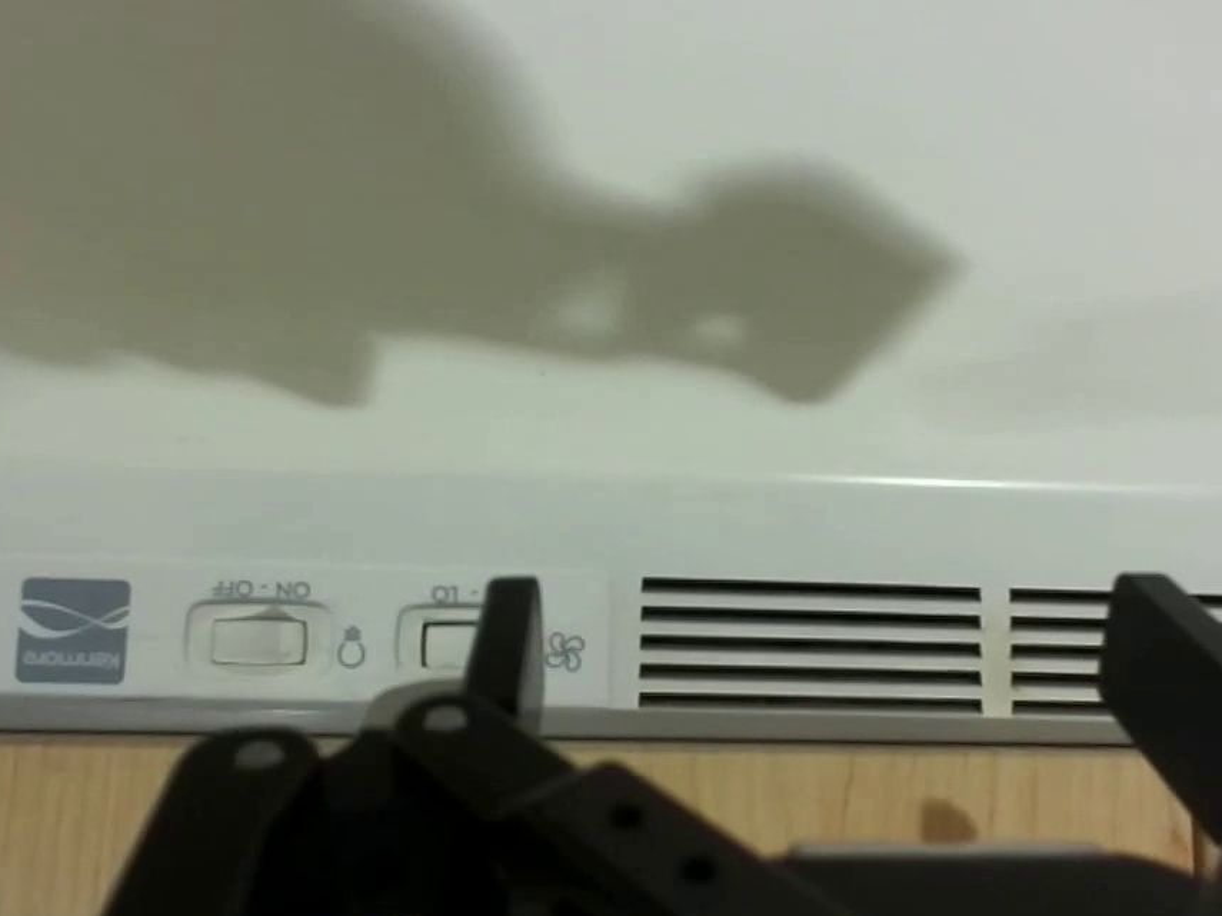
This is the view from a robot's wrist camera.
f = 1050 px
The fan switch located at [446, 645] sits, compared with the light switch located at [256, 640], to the right in the photo.
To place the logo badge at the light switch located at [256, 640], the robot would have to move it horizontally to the right in the image.
